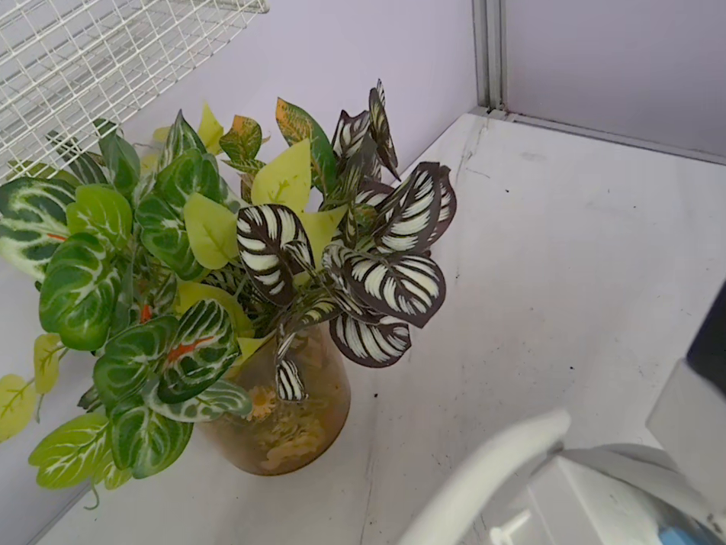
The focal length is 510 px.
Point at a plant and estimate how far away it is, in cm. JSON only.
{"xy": [183, 271], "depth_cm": 27.9}
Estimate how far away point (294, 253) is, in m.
0.27
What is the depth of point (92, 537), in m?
0.50
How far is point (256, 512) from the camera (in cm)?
46.4
